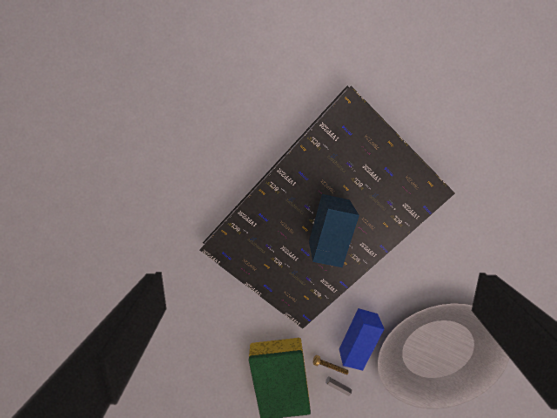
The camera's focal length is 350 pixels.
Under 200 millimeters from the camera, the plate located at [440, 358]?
no
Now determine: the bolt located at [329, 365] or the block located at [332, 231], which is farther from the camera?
the bolt
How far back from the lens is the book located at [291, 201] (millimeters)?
approximately 327 millimeters
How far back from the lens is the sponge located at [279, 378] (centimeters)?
approximately 38.7 centimeters
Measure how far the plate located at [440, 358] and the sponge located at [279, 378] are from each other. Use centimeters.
approximately 18.8 centimeters
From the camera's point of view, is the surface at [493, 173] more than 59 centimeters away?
no
